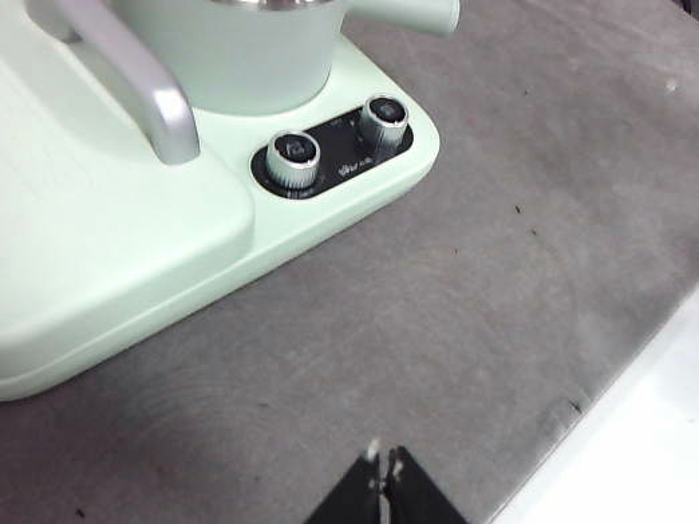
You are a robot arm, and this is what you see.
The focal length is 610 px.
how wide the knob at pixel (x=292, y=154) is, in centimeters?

Approximately 3.1cm.

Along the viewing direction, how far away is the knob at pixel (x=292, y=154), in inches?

14.9in.

